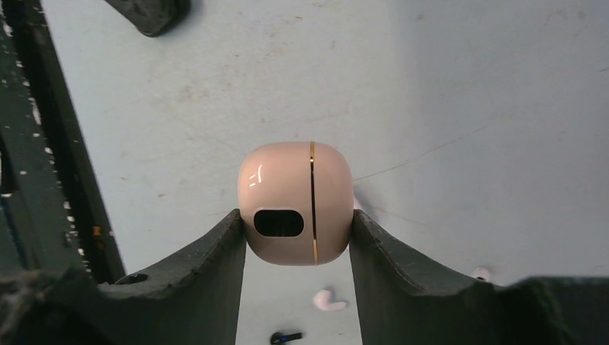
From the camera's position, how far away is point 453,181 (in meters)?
0.301

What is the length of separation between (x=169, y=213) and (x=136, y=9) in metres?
0.176

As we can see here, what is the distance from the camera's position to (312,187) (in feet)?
0.395

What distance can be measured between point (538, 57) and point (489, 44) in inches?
1.72

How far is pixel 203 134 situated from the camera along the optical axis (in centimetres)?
30.1

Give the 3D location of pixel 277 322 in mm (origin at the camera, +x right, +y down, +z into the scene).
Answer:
(-26, 145, 320)

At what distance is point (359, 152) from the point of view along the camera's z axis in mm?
300

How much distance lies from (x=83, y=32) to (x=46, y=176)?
0.450ft

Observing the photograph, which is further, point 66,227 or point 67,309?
point 66,227

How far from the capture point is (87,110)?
30.1cm

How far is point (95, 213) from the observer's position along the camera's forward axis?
318mm

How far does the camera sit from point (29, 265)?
0.315 metres

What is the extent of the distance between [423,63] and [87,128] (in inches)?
12.17

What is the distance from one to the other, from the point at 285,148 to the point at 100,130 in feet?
0.841

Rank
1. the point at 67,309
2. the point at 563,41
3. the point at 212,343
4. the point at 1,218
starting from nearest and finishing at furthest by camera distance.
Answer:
1. the point at 67,309
2. the point at 212,343
3. the point at 563,41
4. the point at 1,218

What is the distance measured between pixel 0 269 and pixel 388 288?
1.310 ft

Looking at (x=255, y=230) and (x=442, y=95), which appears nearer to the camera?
(x=255, y=230)

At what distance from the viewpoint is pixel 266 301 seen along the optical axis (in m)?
0.318

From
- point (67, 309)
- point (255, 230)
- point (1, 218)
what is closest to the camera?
point (67, 309)

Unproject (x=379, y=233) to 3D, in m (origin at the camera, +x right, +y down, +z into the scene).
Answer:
(0.025, 0.020, 0.111)

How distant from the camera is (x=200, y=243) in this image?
104mm

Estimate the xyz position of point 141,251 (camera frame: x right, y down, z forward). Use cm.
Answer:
(-15.7, 7.5, 31.5)

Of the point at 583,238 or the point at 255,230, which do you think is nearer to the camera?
the point at 255,230
